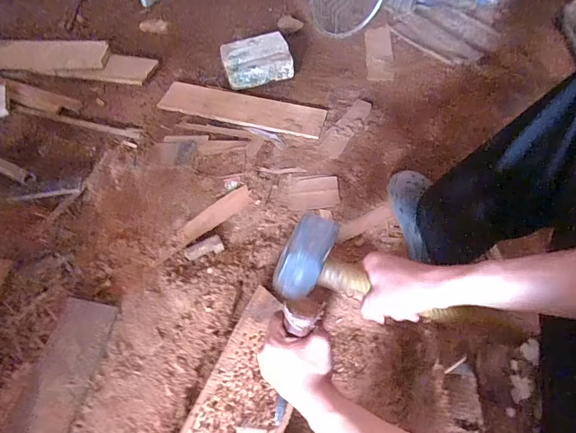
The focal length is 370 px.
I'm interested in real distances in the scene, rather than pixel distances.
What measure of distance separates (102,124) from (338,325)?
2.401 feet

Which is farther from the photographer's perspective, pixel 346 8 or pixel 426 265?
pixel 346 8

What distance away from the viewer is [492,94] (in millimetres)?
1039

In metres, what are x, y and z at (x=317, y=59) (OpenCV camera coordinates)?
(0.083, -0.441, 1.047)

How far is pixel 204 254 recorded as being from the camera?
2.337ft

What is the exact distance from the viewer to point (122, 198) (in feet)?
2.63

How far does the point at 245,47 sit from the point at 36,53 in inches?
22.96

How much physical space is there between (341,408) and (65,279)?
567 millimetres

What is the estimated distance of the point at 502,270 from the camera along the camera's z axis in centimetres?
35.2

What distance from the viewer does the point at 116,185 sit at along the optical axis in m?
0.82

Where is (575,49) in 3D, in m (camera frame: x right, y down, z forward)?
(0.940, -0.546, 1.214)

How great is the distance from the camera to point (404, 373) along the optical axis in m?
0.59

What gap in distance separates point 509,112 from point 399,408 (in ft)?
2.72

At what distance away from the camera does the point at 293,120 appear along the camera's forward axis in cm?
90.1

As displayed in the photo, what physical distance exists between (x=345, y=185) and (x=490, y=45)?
69.0cm

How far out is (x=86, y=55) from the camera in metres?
1.01

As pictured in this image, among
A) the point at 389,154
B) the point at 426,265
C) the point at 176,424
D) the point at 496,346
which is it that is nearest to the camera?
the point at 426,265

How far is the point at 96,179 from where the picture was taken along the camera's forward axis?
81.4 centimetres

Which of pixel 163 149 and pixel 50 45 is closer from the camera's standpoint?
pixel 163 149

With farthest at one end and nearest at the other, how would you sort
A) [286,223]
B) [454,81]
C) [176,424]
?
[454,81]
[286,223]
[176,424]

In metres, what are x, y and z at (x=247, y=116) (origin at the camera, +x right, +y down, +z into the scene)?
(-0.099, -0.246, 0.916)

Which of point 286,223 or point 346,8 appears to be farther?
point 346,8

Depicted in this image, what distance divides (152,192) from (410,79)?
0.73 metres
